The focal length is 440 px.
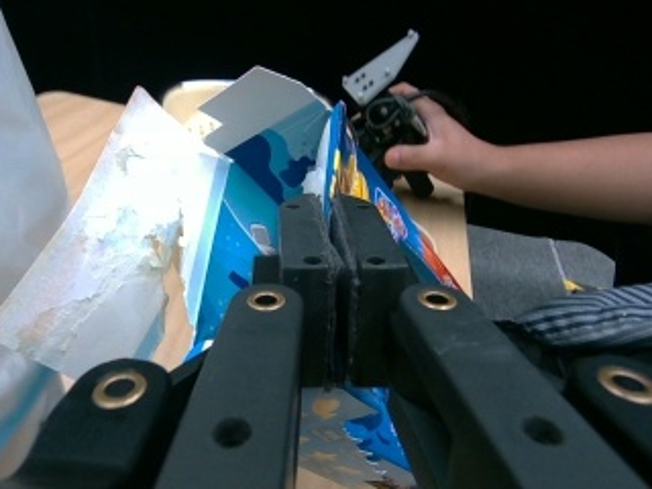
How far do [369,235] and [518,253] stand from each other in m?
1.636

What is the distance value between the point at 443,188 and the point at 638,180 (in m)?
0.191

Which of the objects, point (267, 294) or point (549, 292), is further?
point (549, 292)

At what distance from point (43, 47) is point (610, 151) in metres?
1.328

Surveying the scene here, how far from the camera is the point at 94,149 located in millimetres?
507

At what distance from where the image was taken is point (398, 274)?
84 mm

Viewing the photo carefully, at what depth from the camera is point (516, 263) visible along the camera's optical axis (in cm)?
154.4

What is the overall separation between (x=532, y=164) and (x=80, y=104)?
583mm

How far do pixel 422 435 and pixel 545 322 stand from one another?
1.527ft

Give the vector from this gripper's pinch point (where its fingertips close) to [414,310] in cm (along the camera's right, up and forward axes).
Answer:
(1.3, -0.9, -3.7)

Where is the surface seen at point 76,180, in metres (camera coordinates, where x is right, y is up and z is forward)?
(-0.265, 0.068, 0.450)

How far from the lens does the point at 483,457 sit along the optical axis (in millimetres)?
52

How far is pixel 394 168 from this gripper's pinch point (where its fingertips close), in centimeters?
34.2

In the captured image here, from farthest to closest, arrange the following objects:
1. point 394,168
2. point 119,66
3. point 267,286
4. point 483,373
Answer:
1. point 119,66
2. point 394,168
3. point 267,286
4. point 483,373

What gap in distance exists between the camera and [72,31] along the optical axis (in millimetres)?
1083

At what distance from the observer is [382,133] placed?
438 mm

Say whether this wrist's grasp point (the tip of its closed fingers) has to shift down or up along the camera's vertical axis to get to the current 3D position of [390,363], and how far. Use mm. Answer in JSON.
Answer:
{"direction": "down", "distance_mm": 21}

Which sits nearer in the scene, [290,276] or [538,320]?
[290,276]

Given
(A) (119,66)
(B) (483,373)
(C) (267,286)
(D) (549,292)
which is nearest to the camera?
(B) (483,373)

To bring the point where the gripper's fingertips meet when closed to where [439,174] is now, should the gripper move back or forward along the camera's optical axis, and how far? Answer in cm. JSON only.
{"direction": "forward", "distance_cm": 34.1}

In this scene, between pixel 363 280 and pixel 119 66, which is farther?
pixel 119 66

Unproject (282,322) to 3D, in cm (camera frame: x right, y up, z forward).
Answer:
(-0.7, -1.3, 7.1)

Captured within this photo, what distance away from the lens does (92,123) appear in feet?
1.835

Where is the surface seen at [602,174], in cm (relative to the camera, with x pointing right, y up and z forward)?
(27.2, 7.0, 45.5)

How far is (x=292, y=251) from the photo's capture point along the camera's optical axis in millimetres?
89

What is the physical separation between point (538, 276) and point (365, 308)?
62.68 inches

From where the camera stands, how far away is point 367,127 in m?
0.444
